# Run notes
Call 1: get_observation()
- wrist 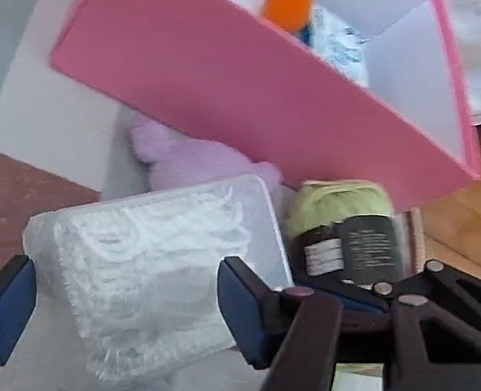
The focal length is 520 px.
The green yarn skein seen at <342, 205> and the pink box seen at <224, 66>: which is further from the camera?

The green yarn skein is the farther one.

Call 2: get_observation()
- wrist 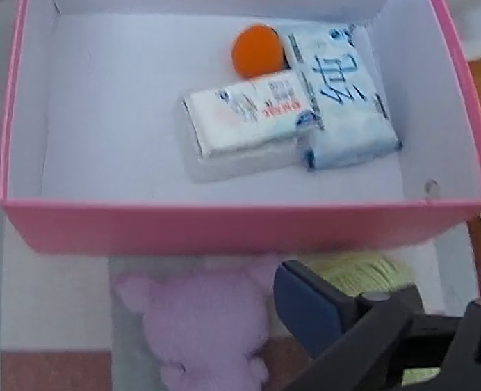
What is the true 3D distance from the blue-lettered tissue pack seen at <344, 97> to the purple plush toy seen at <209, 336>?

They're about 20.7 centimetres apart.

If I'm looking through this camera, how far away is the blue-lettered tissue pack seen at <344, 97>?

39.1 centimetres, roughly.

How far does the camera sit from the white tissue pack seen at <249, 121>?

The depth is 32.9 centimetres.

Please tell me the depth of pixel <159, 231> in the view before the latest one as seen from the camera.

Maybe 16.0 centimetres.

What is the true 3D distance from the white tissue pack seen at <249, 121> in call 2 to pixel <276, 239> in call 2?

It comes to 7.7 centimetres.

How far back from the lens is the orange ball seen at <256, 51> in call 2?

It's 37.2 centimetres away.

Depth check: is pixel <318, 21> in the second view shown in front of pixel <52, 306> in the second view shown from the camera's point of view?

No

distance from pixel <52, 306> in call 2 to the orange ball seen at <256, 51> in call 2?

Looks like 22.9 centimetres.

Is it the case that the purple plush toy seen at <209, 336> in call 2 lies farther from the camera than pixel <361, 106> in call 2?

No

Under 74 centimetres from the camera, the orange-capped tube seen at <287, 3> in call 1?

Yes

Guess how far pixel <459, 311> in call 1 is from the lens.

18.2 centimetres from the camera.

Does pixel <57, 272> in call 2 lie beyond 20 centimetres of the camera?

Yes

